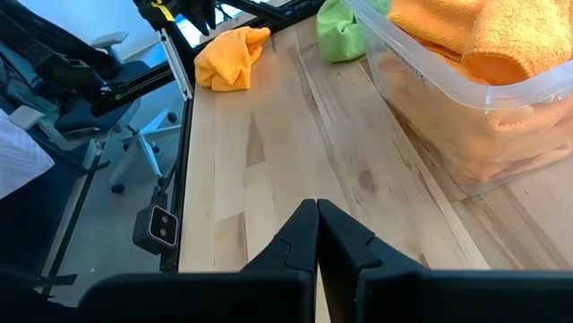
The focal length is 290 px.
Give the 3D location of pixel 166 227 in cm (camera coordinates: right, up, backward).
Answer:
(-15.8, -8.2, -36.3)

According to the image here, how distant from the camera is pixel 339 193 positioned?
33.9cm

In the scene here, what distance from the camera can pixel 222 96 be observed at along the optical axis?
0.559m

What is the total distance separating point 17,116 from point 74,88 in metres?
1.012

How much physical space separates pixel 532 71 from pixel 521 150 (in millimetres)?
81

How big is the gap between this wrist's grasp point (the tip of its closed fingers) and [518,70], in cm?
16.7

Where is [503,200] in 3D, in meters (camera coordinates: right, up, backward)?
(0.199, -0.036, -0.271)

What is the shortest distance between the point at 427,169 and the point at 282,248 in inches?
11.49

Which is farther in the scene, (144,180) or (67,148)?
(144,180)

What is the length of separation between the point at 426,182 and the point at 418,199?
0.022 meters

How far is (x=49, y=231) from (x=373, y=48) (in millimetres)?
2273

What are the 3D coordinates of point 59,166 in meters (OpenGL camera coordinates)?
(-1.670, -0.034, -2.062)

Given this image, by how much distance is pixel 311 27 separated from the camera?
59.9 centimetres

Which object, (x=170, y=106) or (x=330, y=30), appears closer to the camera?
(x=330, y=30)

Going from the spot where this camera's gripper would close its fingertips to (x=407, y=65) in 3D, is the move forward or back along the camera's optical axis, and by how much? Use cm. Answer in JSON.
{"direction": "forward", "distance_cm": 12.1}

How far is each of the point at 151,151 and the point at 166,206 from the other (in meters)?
1.621

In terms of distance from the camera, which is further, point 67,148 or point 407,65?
point 67,148

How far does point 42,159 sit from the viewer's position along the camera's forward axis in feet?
6.163

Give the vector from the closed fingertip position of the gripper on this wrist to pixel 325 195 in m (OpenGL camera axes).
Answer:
(0.029, -0.021, -0.235)

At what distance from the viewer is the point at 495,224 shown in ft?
0.857

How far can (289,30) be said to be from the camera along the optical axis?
0.624 m

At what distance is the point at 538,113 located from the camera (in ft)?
0.656

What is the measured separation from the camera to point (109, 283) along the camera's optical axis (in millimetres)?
34

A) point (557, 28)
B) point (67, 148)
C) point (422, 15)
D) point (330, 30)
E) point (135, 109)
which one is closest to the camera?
point (557, 28)

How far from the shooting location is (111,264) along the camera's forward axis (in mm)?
1534

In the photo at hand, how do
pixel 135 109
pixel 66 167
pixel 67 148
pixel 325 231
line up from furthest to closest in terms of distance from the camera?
pixel 66 167 > pixel 135 109 > pixel 67 148 > pixel 325 231

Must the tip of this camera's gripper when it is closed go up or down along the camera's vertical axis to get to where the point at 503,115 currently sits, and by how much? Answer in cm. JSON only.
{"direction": "up", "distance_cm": 5.0}
